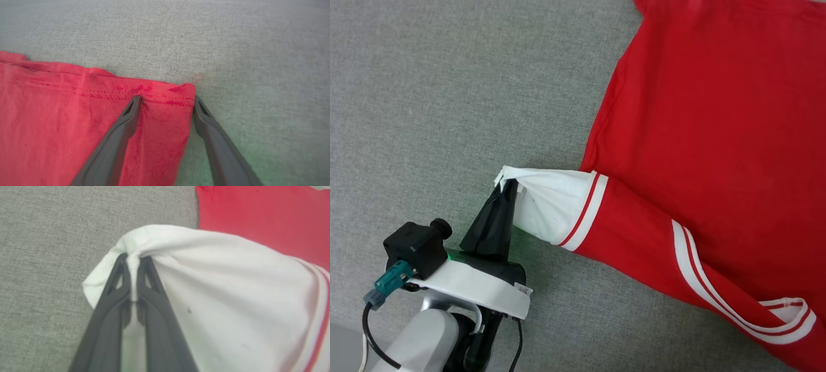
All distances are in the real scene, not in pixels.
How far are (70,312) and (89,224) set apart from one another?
0.220 ft

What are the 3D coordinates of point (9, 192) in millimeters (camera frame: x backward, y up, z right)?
(-149, 64, -118)

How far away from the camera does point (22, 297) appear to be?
0.12m

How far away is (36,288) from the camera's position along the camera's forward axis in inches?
4.85

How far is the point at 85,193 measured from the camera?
174 mm

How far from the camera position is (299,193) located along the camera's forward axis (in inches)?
11.93

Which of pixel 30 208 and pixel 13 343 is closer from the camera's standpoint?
pixel 13 343

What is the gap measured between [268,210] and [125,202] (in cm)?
15.9

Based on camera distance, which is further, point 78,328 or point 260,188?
point 260,188

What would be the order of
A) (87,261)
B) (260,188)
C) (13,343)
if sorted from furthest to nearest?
(260,188) → (87,261) → (13,343)

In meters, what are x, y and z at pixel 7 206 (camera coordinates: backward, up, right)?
(-0.143, 0.051, -0.113)

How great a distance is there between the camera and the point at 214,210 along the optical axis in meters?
0.21

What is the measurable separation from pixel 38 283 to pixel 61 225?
4.8 centimetres

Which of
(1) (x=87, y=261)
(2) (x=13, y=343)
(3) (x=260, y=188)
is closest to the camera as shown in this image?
(2) (x=13, y=343)

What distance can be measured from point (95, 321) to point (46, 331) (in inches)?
2.45

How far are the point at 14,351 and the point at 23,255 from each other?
5.6cm

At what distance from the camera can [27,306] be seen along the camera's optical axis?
117 mm

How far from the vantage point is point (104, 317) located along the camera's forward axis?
7.2cm

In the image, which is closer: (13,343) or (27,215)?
(13,343)

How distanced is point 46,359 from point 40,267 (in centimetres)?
5.3

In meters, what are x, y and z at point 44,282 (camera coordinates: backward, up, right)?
(-0.126, -0.003, -0.070)

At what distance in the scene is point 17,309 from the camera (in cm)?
11.5

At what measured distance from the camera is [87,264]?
0.14m
